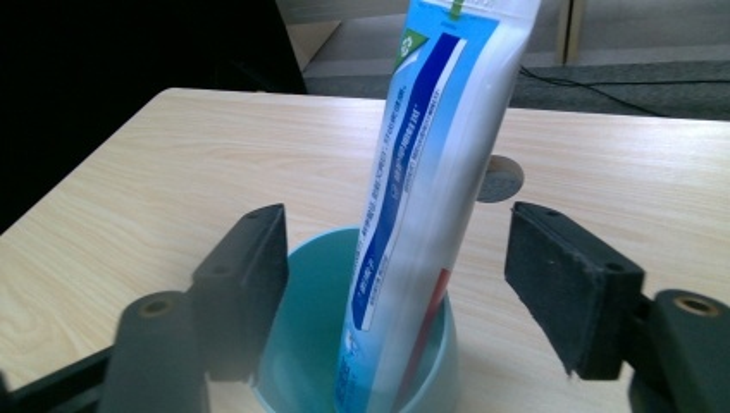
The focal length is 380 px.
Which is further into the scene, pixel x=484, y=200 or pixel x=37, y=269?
Pixel x=37, y=269.
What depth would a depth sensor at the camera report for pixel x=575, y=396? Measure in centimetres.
About 19.3cm.
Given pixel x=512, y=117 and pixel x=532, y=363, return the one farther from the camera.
Pixel x=512, y=117.
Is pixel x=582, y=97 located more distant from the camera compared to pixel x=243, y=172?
Yes.
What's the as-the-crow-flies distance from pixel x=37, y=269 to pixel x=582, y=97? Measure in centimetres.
About 139.6cm.
